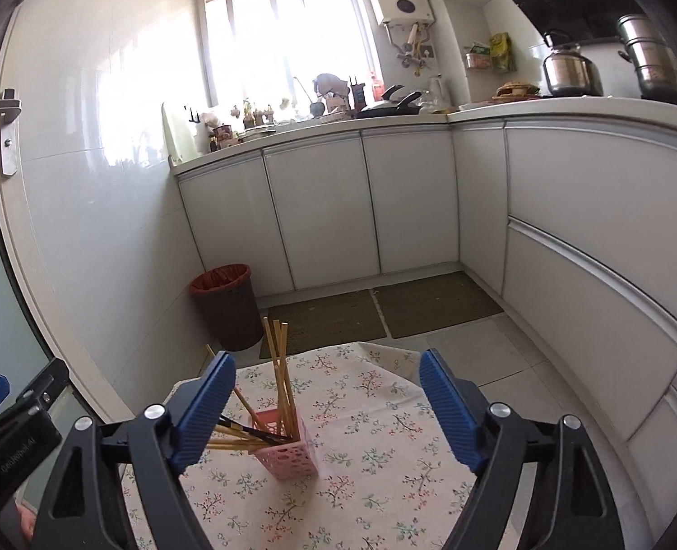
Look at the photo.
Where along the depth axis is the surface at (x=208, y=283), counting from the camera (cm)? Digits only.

110.9

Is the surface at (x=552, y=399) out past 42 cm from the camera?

yes

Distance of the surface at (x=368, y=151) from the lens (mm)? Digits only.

1059

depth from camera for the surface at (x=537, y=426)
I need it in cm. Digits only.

6.3

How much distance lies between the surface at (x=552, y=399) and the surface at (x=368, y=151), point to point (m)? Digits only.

1.113

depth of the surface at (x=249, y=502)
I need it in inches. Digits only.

11.7

